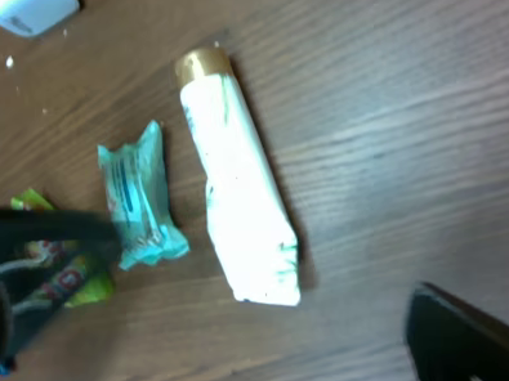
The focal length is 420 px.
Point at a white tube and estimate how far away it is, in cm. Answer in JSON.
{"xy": [248, 222], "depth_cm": 32.1}
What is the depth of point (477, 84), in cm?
28.8
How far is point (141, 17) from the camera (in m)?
0.416
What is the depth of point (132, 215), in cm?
35.6
